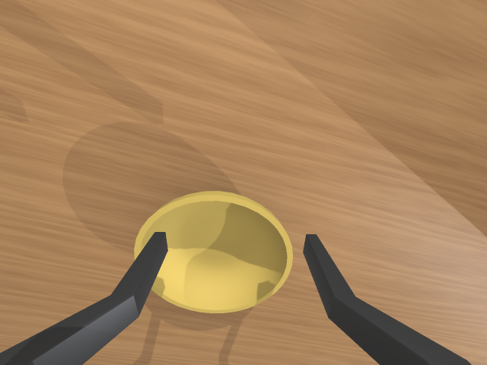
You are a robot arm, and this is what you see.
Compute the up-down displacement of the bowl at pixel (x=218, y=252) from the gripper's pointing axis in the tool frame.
3.6 centimeters down
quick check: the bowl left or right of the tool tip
Left
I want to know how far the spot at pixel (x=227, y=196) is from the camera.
9.6 centimeters
